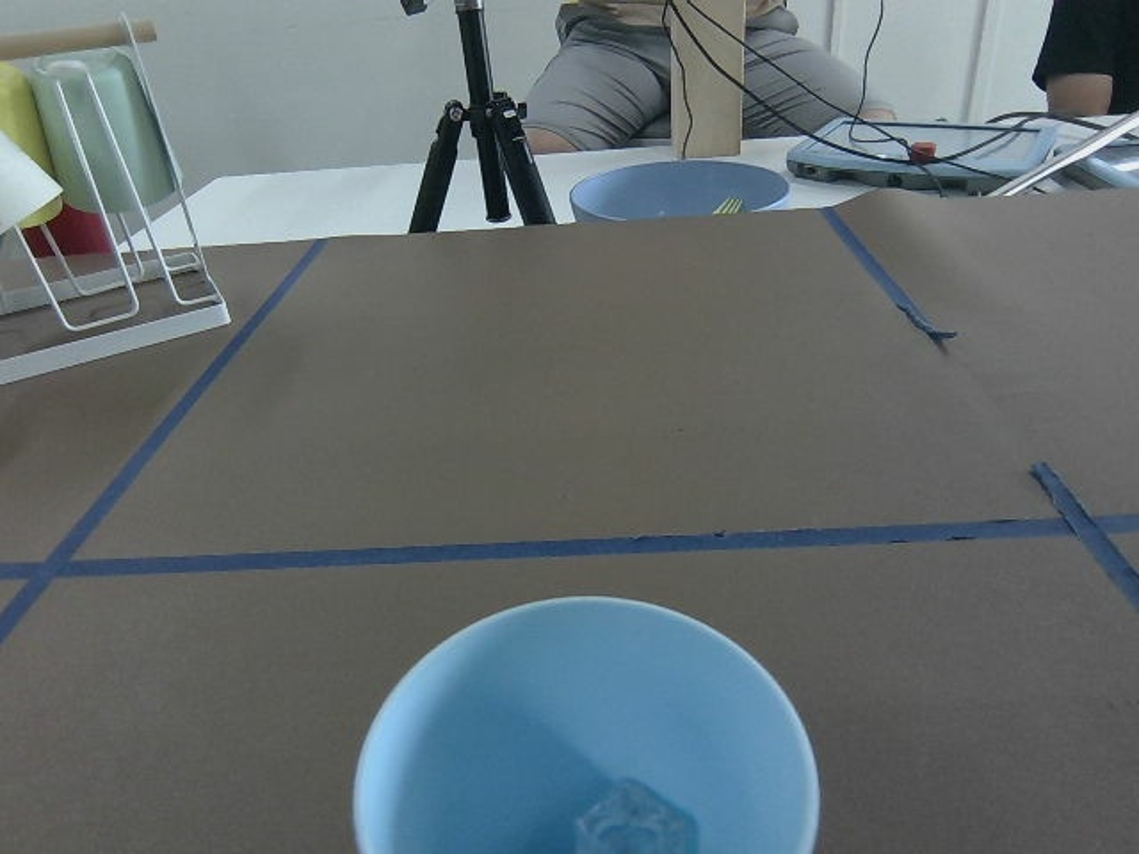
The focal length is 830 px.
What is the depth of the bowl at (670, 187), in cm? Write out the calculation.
Physical size ≈ 19.6 cm
Edges: (569, 196), (786, 180)
Apparent size = √((786 - 569)² + (196 - 180)²) = 218 px
Distance from the camera = focal length · physical size / apparent size = 830 · 19.6 / 218 = 74.6 cm
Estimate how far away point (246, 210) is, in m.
1.132
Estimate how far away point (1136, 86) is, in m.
1.275
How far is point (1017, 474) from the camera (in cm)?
34.3
